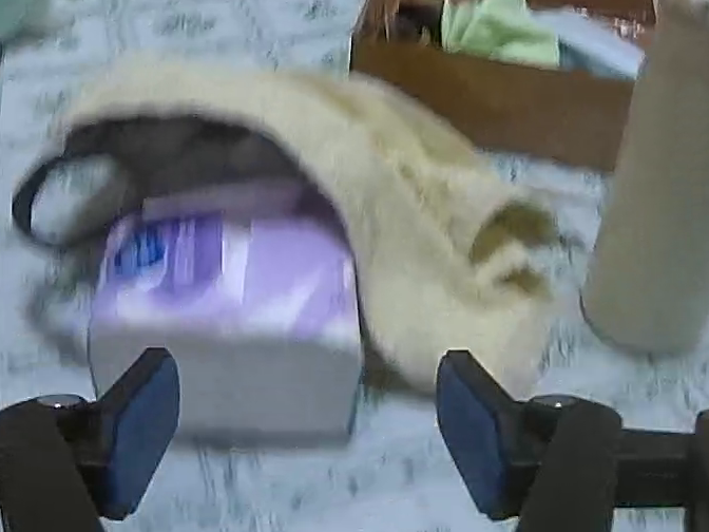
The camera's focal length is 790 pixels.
1. In a Ken Burns effect going from the purple tissue pack to the cream bottle near (704, 152), does the view drift right or left?
A. left
B. right
B. right
2. If a scanner swept across the photo starting from its right edge, which would it reach first, the cream bottle near (704, 152) or the purple tissue pack?
A. the cream bottle
B. the purple tissue pack
A. the cream bottle
3. Would the test x > width / 2 evaluate to true for the dark mask?
A. yes
B. no
B. no
